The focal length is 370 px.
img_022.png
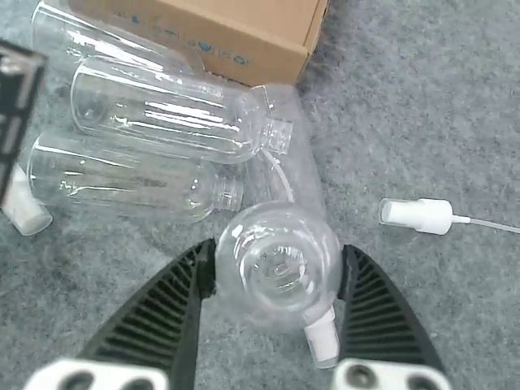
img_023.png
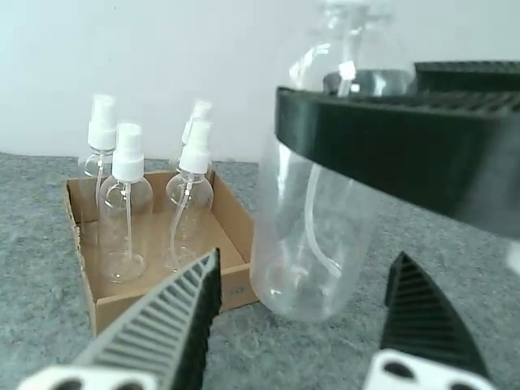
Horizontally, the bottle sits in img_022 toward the left.
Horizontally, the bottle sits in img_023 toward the left.
